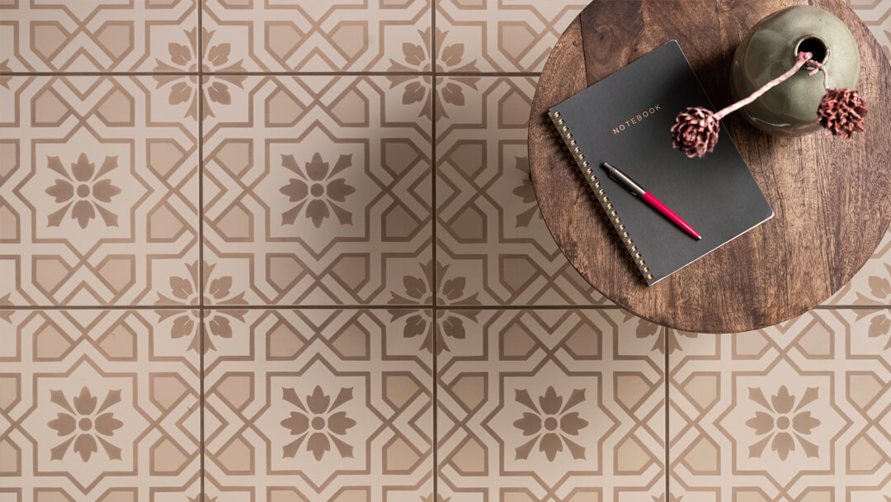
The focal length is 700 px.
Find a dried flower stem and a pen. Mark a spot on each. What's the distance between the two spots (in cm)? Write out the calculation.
Dried flower stem: pixel (766, 87), depth ≈ 66.3 cm
Pen: pixel (648, 198), depth ≈ 72.5 cm
Gap across the image ≈ 13.7 cm
Depth gap = 72.5 - 66.3 = 6.2 cm
Distance = sqrt(gap across the image^2 + depth gap^2) = sqrt(13.7^2 + 6.2^2) = 15.0 cm
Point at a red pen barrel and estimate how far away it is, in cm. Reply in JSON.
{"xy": [669, 214], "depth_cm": 72.6}
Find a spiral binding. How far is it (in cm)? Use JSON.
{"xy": [600, 197], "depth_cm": 72.7}
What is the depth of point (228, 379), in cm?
99.1
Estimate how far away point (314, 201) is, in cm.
99.0
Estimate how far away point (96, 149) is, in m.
0.994
